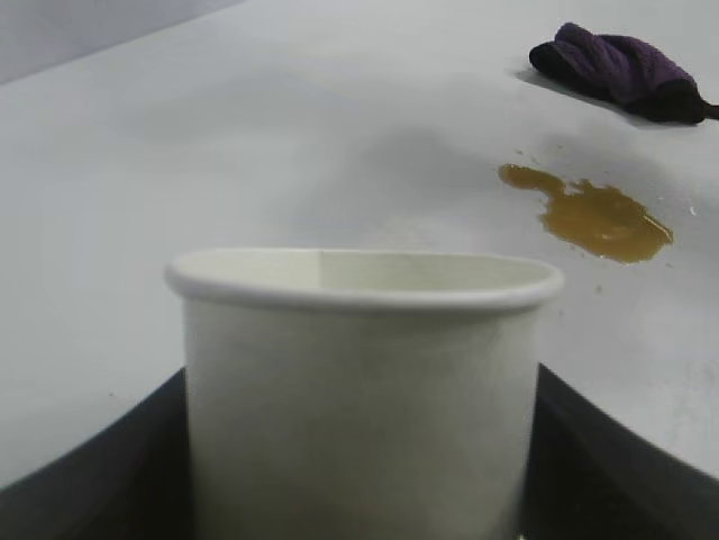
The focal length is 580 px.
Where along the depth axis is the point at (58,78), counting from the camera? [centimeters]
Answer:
Around 31.9 centimetres
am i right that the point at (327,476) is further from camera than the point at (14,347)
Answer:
No
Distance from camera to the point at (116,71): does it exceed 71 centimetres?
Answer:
No
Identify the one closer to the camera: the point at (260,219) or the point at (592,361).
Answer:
The point at (592,361)
